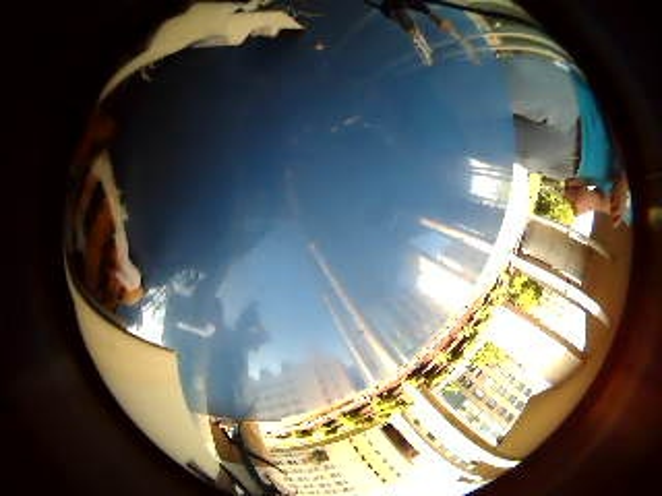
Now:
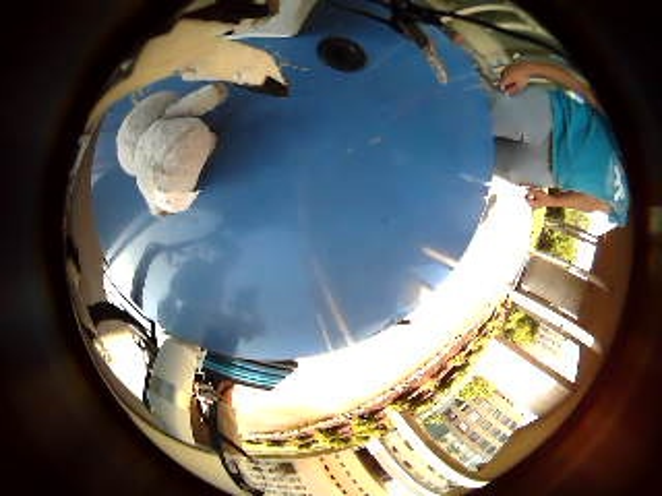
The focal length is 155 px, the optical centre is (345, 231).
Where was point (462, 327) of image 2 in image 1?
[468, 298]
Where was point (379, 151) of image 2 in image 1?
[313, 235]
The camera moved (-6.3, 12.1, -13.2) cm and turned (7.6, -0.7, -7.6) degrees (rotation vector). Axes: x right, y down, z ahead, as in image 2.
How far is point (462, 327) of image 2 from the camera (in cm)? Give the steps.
In image 1: (468, 298)
Lens distortion: too large to triangulate
Depth by eye ≈ 317.8 cm
